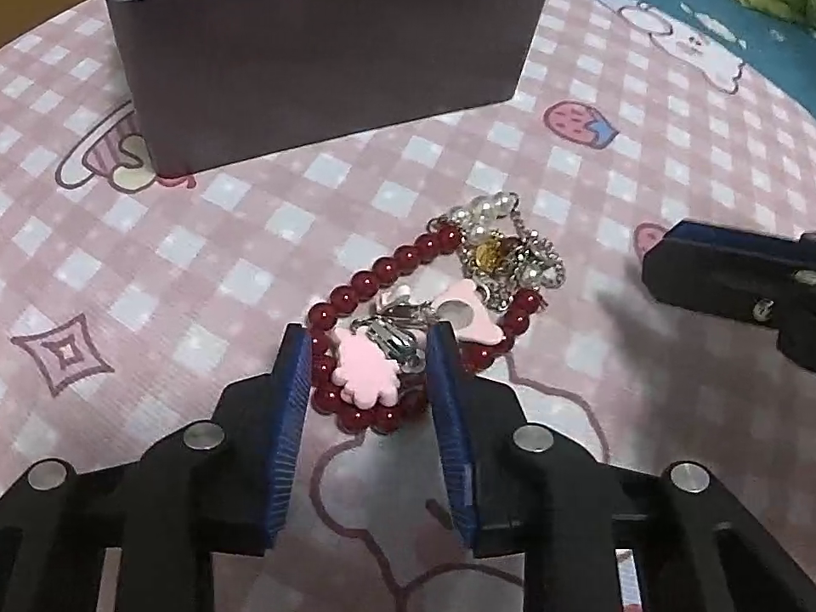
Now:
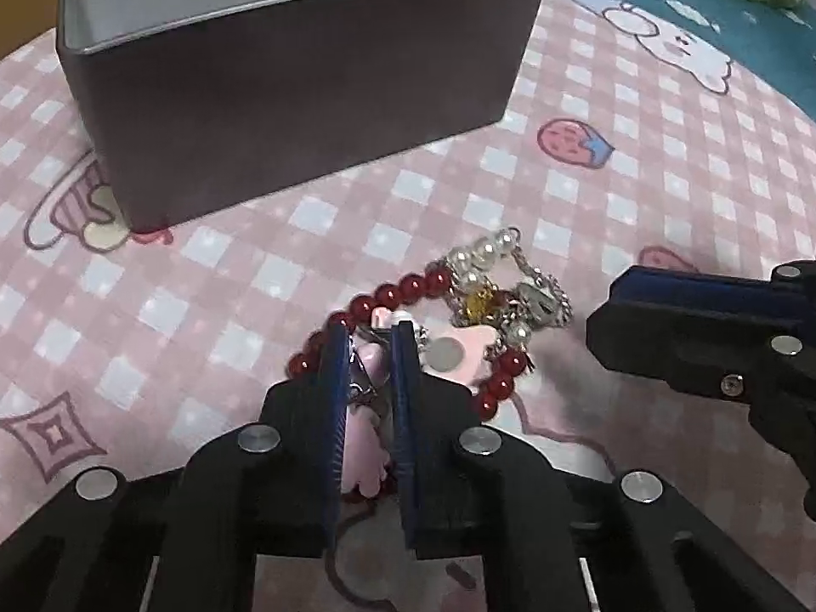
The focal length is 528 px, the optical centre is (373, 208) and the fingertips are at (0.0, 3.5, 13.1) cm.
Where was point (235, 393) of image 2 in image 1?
[238, 322]
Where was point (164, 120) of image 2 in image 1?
[197, 69]
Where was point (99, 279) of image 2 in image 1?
[122, 215]
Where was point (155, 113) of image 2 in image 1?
[190, 61]
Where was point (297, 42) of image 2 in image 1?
[324, 4]
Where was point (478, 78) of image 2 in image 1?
[489, 55]
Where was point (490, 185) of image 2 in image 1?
[495, 155]
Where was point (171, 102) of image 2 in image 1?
[205, 52]
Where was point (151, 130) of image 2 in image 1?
[185, 77]
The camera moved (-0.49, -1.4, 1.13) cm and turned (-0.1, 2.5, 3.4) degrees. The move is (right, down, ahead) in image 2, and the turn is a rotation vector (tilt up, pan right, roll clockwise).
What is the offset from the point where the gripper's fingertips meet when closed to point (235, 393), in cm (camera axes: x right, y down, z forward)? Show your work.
Match in image 1: (238, 322)
Lens distortion: too large to triangulate
Depth ~ 12.5 cm
Right of the camera ~ -3.5 cm
Down from the camera ~ 4.7 cm
From the fingertips = (right, down, depth) - fingertips = (-3.5, 4.7, 12.5) - (0.0, 3.5, 13.1) = (-3.5, 1.2, -0.6) cm
Between the fingers? maybe
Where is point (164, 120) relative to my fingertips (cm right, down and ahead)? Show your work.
Match in image 1: (197, 69)
Lens distortion: too large to triangulate
Depth ~ 12.3 cm
Right of the camera ~ -5.2 cm
Down from the camera ~ -2.2 cm
From the fingertips = (right, down, depth) - fingertips = (-5.2, -2.2, 12.3) - (0.0, 3.5, 13.1) = (-5.2, -5.7, -0.8) cm
Between the fingers? no
